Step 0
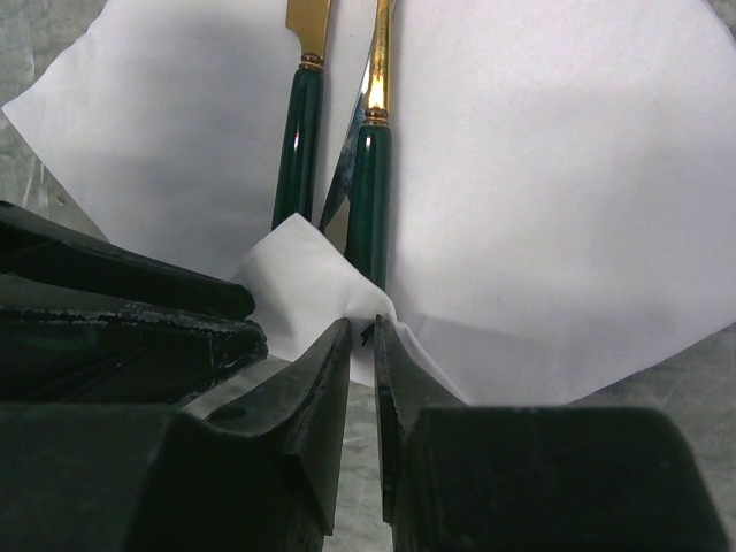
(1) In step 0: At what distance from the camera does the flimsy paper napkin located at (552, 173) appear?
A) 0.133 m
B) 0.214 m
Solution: A
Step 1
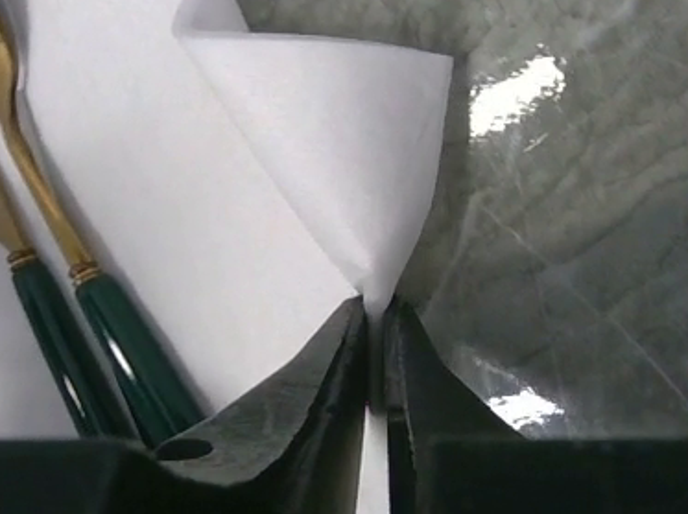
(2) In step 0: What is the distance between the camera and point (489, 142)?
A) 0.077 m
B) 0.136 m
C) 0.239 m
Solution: B
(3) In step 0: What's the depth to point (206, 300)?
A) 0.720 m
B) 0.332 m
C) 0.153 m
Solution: C
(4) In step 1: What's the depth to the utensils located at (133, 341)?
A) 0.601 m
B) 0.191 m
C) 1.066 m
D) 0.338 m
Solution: B
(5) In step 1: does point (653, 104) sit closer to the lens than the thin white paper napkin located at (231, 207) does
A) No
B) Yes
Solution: B
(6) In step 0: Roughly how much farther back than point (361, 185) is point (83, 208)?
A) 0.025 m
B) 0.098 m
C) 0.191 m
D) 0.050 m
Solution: D
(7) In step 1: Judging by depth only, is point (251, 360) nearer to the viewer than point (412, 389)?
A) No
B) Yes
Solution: A
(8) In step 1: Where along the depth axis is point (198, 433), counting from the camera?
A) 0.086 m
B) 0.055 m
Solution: A
